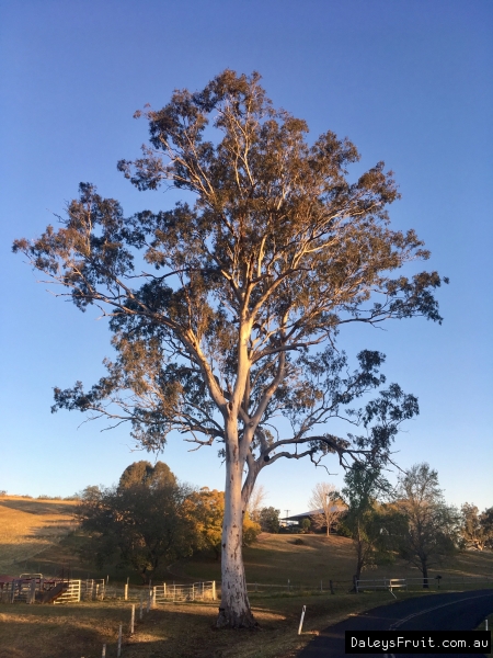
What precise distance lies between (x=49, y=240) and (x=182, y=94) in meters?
7.62

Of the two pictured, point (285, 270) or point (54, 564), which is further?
point (54, 564)

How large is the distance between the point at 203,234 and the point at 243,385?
602 centimetres

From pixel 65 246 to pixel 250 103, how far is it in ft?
29.5

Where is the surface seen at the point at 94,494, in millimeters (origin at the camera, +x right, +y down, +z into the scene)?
(-12361, 13432, 47125)

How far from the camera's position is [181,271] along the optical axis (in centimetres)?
2253

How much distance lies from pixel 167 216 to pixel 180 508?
32.6 m

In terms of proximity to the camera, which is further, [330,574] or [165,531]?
[330,574]

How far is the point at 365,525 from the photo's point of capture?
43719mm

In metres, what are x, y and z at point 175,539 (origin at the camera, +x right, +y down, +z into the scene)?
(-5.46, 16.22, 44.72)

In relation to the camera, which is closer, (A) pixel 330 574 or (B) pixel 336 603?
(B) pixel 336 603

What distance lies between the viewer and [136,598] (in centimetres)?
3247

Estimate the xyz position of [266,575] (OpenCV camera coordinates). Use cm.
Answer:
(191, 2316, 5447)

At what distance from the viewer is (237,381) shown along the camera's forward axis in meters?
21.5

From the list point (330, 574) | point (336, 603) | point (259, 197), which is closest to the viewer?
point (259, 197)

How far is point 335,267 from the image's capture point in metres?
22.7

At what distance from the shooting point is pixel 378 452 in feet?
74.6

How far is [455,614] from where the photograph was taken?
23125 millimetres

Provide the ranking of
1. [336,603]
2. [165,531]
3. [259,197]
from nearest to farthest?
1. [259,197]
2. [336,603]
3. [165,531]

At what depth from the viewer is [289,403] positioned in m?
25.3

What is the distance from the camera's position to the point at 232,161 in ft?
73.5

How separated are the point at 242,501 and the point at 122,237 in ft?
37.4

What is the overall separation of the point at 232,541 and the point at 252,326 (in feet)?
27.9
